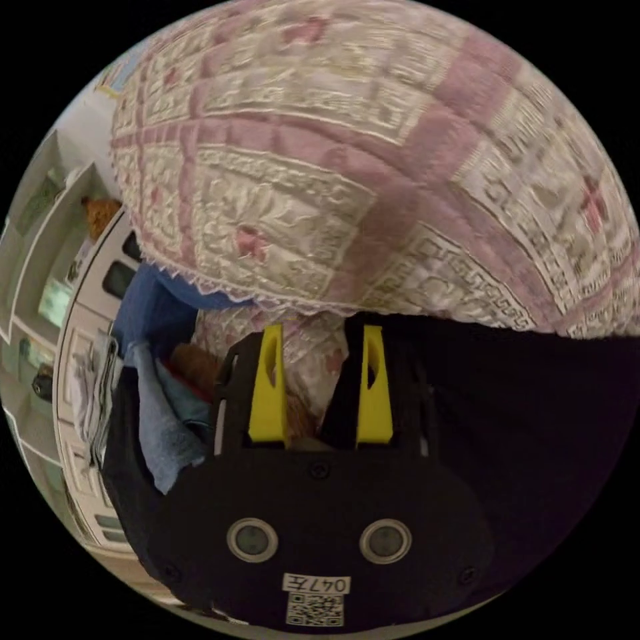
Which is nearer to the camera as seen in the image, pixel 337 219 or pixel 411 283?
pixel 337 219

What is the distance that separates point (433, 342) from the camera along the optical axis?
211mm

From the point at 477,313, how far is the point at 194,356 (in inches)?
22.20

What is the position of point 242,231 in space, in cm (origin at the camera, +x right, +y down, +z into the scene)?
(-7.9, -9.3, 16.4)

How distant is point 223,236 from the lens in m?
0.177

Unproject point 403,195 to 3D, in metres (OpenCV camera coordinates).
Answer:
(0.051, -0.081, 0.094)

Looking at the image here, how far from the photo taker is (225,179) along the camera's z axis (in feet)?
0.427

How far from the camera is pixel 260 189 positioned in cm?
12.7

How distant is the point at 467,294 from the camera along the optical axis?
0.136 metres

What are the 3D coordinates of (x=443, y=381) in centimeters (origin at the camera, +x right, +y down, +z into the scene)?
(14.3, 6.6, 18.9)

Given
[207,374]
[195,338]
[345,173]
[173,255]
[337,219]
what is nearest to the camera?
[345,173]

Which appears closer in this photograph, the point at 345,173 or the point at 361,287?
the point at 345,173

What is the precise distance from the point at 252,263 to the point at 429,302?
0.188m

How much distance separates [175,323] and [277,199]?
605 millimetres

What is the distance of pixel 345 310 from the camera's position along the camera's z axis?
0.228 meters

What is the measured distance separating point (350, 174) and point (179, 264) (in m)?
0.296

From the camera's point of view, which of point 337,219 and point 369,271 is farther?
point 369,271

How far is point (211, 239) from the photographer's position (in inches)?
7.36

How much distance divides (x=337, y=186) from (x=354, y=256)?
5.7 centimetres

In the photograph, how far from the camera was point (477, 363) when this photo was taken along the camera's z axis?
173mm

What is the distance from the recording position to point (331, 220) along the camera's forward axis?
0.417 ft

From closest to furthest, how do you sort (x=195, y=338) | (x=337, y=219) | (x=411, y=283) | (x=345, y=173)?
(x=345, y=173), (x=337, y=219), (x=411, y=283), (x=195, y=338)

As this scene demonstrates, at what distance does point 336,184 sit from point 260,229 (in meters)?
0.083
